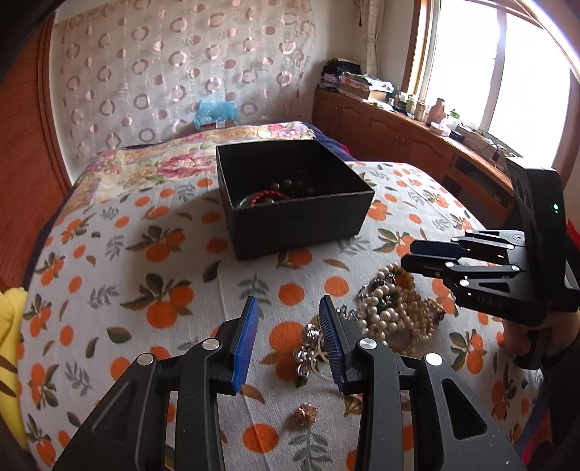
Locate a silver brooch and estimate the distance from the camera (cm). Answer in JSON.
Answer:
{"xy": [308, 348], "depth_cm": 14.1}

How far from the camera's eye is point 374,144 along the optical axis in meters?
1.47

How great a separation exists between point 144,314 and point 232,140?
3.854ft

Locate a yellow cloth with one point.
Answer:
(11,326)

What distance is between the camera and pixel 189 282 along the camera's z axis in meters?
0.17

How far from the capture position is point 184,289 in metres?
0.16

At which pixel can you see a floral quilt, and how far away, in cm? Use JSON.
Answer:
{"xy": [203, 152], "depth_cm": 99.4}

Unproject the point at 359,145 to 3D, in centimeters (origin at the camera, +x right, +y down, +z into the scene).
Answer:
(56.4, -81.6, 161.4)

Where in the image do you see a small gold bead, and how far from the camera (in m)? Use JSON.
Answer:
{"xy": [306, 414], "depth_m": 0.107}

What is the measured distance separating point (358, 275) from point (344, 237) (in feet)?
0.15

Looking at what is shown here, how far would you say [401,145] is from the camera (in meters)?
1.26

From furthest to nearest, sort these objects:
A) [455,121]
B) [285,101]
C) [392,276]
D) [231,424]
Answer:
[285,101]
[455,121]
[392,276]
[231,424]

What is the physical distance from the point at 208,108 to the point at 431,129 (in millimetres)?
1728

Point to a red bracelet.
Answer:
(270,198)

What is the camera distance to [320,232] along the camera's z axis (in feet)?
0.65

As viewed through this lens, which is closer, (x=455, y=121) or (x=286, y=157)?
(x=286, y=157)

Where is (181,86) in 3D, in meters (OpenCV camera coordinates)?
(-0.894, -1.328, 1.325)

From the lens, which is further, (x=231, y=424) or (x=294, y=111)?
(x=294, y=111)

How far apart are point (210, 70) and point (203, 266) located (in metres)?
1.99

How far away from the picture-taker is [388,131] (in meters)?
1.30

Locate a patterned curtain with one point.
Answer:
[174, 65]

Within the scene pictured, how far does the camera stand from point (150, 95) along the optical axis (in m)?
1.23

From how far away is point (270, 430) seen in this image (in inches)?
3.99
